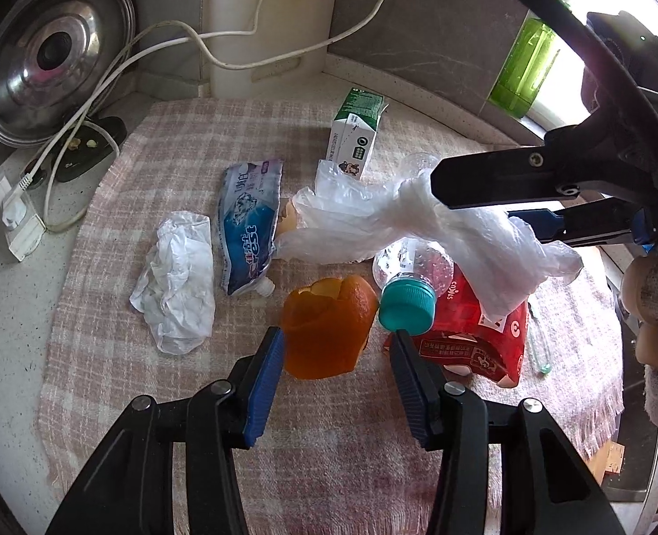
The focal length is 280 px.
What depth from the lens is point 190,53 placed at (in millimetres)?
265

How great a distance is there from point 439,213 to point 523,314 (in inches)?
4.23

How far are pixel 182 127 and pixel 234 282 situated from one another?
0.24m

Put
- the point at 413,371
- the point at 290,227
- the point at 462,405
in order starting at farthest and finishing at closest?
the point at 290,227 → the point at 413,371 → the point at 462,405

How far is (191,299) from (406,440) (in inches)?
6.63

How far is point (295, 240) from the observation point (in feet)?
0.60

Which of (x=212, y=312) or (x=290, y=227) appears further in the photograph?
(x=290, y=227)

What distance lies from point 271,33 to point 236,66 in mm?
143

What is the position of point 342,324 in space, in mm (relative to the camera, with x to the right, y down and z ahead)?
(6, 26, 127)

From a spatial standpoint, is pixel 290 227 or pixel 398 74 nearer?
pixel 290 227

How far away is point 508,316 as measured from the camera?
145 mm

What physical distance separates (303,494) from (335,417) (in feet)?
0.19

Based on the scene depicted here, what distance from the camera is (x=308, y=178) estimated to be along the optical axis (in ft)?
0.88

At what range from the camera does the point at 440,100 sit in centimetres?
40.5

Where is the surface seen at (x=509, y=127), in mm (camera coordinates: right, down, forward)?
(327, -254, 377)

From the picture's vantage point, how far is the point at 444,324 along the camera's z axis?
160 millimetres

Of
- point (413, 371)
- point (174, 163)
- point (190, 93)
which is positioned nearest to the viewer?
point (413, 371)

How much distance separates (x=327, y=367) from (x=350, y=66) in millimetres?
545

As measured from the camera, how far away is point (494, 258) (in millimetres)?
98

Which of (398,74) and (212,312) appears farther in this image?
(398,74)

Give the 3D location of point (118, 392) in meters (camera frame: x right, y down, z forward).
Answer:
(-0.144, 0.084, 0.133)

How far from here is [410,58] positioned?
38.3cm

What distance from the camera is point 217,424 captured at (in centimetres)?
6.1
